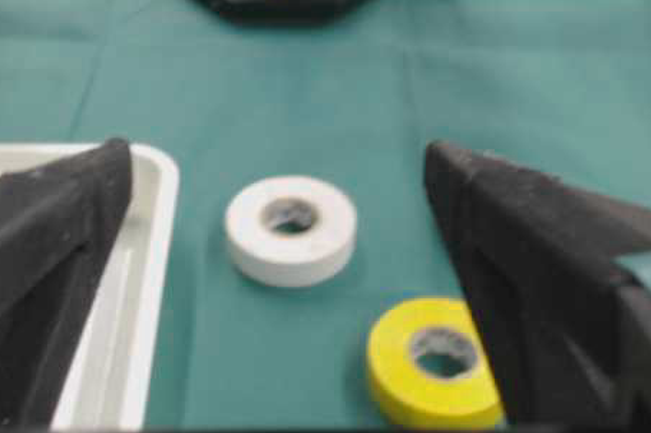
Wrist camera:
[request] What's the depth to the green woven cloth at (585, 89)? (in centimetres)
[reply] Along the camera's viewing axis, the green woven cloth at (585, 89) is 68.4 centimeters out.
[request] Hey, how wide's the white tape roll at (290, 225)? (in centimetres)
[reply] The white tape roll at (290, 225) is approximately 7.4 centimeters in width.
[request] I'd like the distance from the camera to the white tape roll at (290, 225). (in centimetres)
[reply] From the lens, the white tape roll at (290, 225) is about 55.8 centimeters away.
